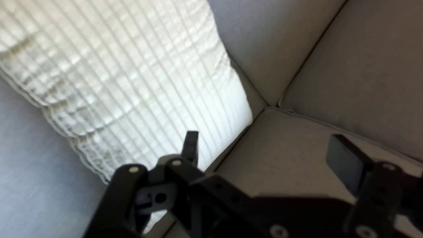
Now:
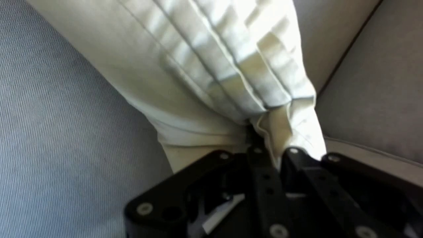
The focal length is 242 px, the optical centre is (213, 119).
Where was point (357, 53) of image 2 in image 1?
[328, 40]
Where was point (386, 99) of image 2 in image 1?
[341, 84]
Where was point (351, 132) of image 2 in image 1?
[313, 110]
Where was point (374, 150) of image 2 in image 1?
[326, 125]
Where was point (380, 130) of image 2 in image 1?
[334, 108]
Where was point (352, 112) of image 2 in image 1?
[316, 93]
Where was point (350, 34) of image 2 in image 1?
[324, 22]
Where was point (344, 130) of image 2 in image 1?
[309, 108]
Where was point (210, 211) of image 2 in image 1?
on the gripper
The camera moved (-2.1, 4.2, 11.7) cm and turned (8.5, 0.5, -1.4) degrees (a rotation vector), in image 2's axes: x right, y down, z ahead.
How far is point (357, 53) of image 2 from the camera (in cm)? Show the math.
In image 1: (328, 40)
Lens distortion: small
Without the rotation = (328, 40) rotated by (-8.5, -0.5, 1.4) degrees = (323, 81)
Disparity in x = 323 - 357 = -34 px
Pixels from centre = 323 - 213 = 110 px
Depth = (focal length * move right - pixels from centre * move ahead) / disparity = (242 * (-2.1) - 110 * 11.7) / (-34) = (-508.2 - 1287) / (-34) = -1795.2 / (-34) = 52.8 cm
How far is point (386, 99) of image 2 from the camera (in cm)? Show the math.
In image 1: (341, 84)
Lens distortion: small
Without the rotation = (341, 84) rotated by (-8.5, -0.5, 1.4) degrees = (338, 123)
Disparity in x = 338 - 386 = -48 px
Pixels from centre = 338 - 213 = 125 px
Depth = (focal length * move right - pixels from centre * move ahead) / disparity = (242 * (-2.1) - 125 * 11.7) / (-48) = (-508.2 - 1462.5) / (-48) = -1970.7 / (-48) = 41.1 cm
